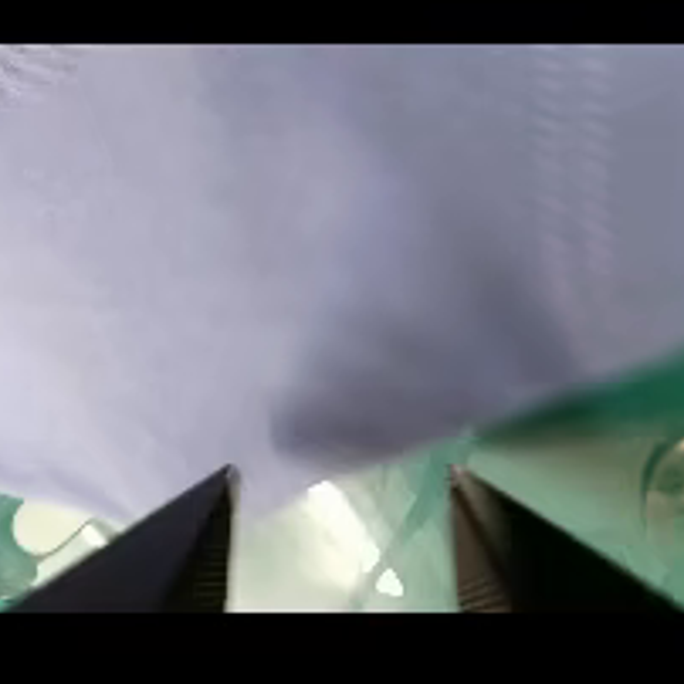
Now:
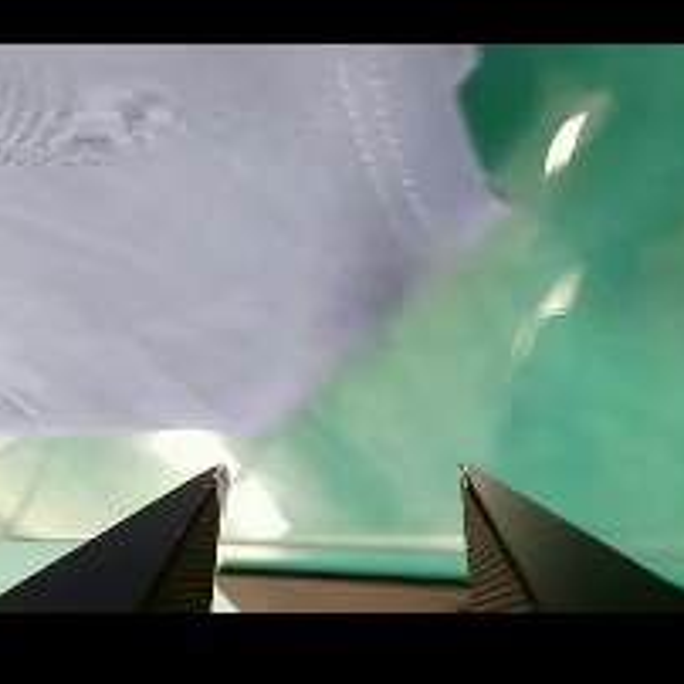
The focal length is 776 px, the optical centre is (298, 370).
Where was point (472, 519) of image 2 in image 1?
on the gripper
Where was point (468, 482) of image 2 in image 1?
on the gripper
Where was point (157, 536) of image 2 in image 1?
on the gripper
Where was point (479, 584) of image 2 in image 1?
on the gripper
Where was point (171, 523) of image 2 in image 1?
on the gripper
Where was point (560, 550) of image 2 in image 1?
on the gripper
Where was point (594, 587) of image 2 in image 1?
on the gripper
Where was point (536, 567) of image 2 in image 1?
on the gripper
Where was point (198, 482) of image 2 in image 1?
on the gripper
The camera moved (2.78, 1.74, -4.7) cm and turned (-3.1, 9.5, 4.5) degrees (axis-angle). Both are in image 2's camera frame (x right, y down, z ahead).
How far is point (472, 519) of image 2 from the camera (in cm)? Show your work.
Match in image 1: it moves with the camera, so can't triangulate
Estimated depth ≈ 15.1 cm
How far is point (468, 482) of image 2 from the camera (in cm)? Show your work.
Match in image 1: it moves with the camera, so can't triangulate
Estimated depth ≈ 15.5 cm
